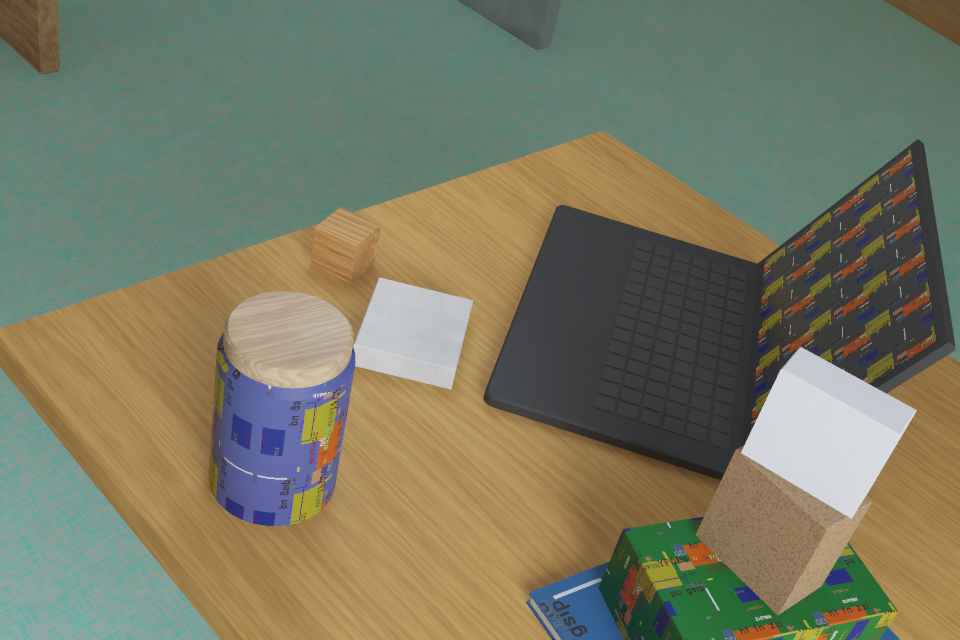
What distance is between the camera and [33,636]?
1.337m

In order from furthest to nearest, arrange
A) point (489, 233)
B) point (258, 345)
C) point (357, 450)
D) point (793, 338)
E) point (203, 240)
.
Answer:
point (203, 240)
point (489, 233)
point (793, 338)
point (357, 450)
point (258, 345)

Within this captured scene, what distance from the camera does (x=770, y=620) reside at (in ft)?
2.238

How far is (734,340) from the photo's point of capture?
100.3cm

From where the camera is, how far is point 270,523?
74.8cm

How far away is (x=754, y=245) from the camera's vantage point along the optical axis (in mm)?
1163

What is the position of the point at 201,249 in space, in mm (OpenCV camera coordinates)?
(-490, -124, 1980)

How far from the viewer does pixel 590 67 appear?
2.883 metres

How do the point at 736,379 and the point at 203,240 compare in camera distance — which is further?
the point at 203,240

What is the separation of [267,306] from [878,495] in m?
0.512

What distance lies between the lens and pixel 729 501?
0.692m

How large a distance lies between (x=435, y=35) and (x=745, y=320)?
6.526 feet

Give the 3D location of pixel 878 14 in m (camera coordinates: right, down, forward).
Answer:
(1.282, -0.983, 3.620)

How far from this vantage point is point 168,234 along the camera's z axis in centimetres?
199.5

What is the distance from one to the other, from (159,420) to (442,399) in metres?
0.216

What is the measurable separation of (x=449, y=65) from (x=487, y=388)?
6.443 ft

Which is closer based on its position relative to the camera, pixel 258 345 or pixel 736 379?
pixel 258 345
